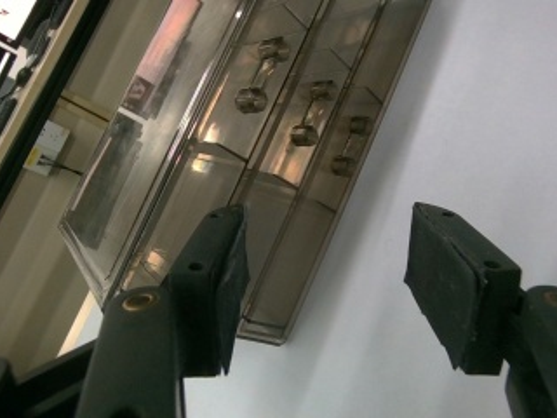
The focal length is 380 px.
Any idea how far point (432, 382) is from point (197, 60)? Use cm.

17.7 cm

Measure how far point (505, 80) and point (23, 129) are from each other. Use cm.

134.1 cm

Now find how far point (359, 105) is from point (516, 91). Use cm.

7.6 cm

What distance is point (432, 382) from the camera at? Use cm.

15.3 cm

